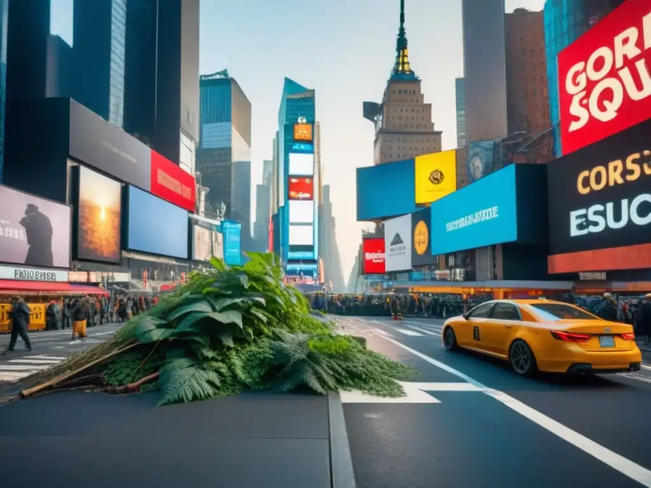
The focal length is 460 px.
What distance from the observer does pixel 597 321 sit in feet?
25.5

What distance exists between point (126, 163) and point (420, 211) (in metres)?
37.0

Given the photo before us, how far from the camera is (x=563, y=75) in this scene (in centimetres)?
2930

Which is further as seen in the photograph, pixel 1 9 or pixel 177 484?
pixel 1 9

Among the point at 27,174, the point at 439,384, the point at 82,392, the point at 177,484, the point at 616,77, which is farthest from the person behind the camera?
the point at 27,174

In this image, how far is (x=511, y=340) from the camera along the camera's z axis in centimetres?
863

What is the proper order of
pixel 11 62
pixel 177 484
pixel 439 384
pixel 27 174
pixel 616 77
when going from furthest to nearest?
1. pixel 11 62
2. pixel 27 174
3. pixel 616 77
4. pixel 439 384
5. pixel 177 484

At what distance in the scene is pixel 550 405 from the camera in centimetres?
616

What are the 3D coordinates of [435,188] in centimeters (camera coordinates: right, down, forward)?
(1603, -813, 6662)

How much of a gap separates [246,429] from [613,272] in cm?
3108

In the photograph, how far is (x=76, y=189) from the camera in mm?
44594

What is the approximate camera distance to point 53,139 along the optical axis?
44812 millimetres

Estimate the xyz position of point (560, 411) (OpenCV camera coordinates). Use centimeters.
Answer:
(302, 216, 587)

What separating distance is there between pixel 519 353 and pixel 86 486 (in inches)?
290

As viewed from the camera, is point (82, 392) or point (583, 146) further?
point (583, 146)

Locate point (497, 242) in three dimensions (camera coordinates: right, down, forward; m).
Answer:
(13.31, -0.12, 35.28)

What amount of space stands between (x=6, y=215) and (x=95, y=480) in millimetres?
34387

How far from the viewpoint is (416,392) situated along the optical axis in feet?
22.7

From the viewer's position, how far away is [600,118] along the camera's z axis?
26.2 meters

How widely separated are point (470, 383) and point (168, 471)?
17.9 feet

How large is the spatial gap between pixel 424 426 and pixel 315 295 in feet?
96.0

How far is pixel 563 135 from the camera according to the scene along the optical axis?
29172 mm

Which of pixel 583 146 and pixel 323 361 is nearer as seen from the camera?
pixel 323 361
